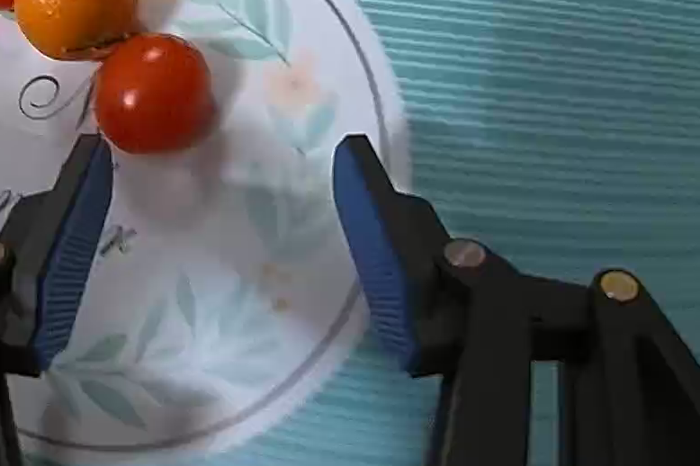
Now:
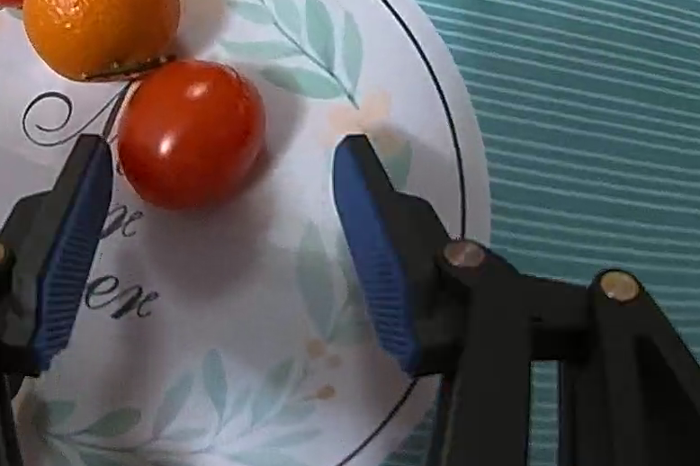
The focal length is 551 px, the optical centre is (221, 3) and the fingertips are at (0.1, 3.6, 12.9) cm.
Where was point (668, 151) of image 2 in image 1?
[577, 85]
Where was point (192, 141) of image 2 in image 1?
[153, 98]
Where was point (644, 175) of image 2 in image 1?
[554, 107]
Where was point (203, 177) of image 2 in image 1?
[164, 127]
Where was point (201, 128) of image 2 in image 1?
[159, 86]
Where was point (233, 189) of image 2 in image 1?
[190, 136]
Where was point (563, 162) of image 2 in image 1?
[474, 98]
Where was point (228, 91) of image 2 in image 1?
[179, 56]
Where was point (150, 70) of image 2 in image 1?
[117, 44]
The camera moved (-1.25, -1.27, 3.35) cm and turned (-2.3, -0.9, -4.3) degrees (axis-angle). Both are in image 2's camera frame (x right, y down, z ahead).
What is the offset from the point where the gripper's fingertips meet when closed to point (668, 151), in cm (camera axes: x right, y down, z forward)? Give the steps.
Match in image 1: (577, 85)
Lens distortion: too large to triangulate
Depth by eye: about 11.1 cm
Right of the camera: about 12.4 cm
Down from the camera: about 4.1 cm
From the fingertips = (right, down, depth) - fingertips = (12.4, 4.1, 11.1) - (0.1, 3.6, 12.9) = (12.3, 0.5, -1.8) cm
Between the fingers? no
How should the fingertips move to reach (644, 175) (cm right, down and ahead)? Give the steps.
Match in image 1: (554, 107)
Lens distortion: too large to triangulate
Depth by eye: about 11.0 cm
Right of the camera: about 11.4 cm
Down from the camera: about 4.6 cm
From the fingertips = (right, down, depth) - fingertips = (11.4, 4.6, 11.0) - (0.1, 3.6, 12.9) = (11.3, 1.0, -1.9) cm
Between the fingers? no
